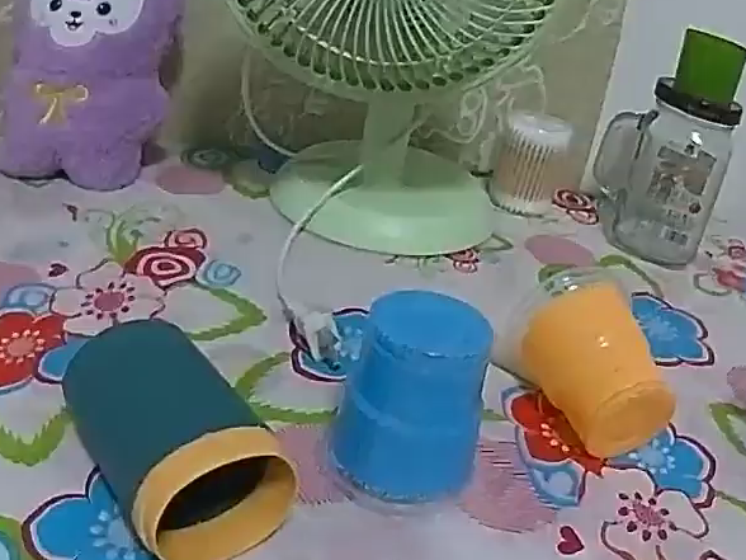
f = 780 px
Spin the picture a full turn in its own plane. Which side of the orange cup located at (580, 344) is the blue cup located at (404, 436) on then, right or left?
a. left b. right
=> a.
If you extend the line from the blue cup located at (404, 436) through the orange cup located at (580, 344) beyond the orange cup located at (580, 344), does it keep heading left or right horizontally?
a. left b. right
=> b.
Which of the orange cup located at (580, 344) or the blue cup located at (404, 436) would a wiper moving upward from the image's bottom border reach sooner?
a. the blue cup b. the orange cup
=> a.
